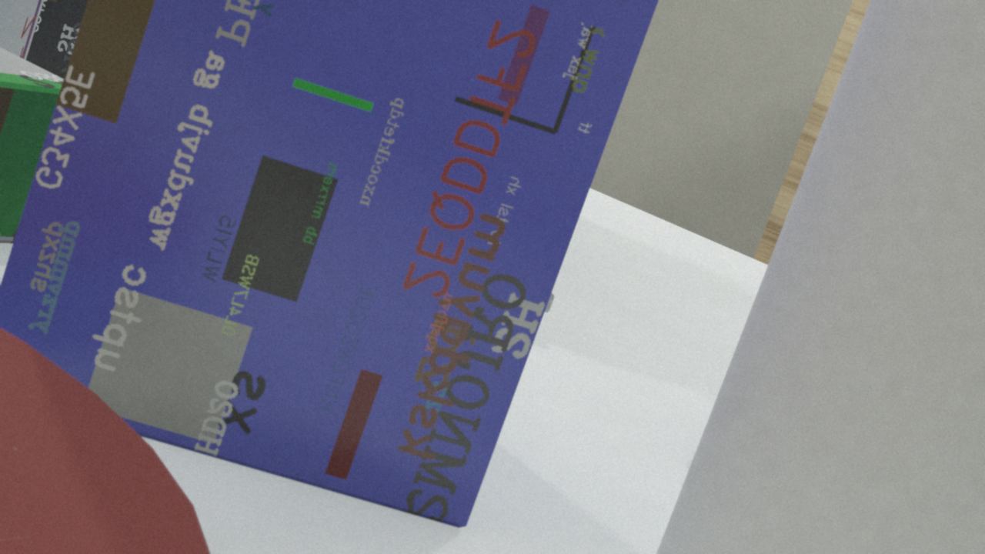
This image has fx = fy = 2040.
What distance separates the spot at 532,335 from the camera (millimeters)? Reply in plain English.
It's 286mm away.

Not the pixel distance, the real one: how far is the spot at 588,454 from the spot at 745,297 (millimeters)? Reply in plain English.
Best guess: 216mm.

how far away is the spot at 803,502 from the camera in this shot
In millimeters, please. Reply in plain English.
About 225mm from the camera.

